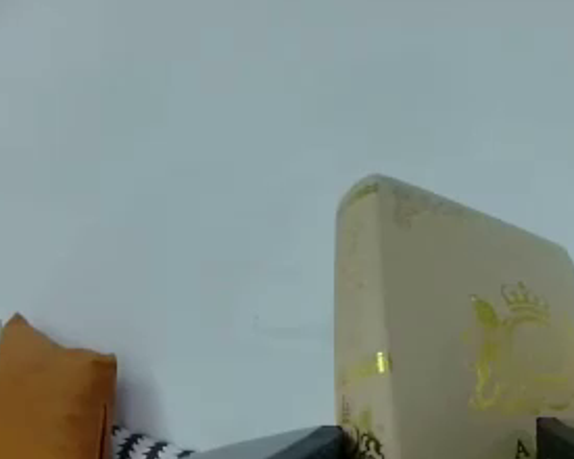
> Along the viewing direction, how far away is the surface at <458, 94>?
47.1 cm
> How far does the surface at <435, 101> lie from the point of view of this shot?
48.5 cm
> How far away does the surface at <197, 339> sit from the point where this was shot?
60.5 cm
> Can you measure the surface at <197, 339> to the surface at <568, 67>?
87.0 cm
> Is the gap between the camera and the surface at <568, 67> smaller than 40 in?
Yep
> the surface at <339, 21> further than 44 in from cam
Nope
